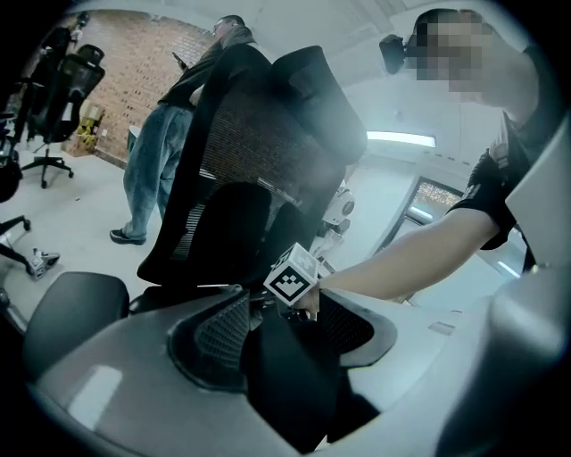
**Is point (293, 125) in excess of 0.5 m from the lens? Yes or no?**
No.

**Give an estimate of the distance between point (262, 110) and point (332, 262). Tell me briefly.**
About 2.81 m apart.

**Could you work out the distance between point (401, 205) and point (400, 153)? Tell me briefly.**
Around 1.08 m, point to point.

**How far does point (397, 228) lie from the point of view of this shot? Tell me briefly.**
2.15 m, roughly.

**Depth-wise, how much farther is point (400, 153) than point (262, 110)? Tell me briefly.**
Close to 1.76 m.

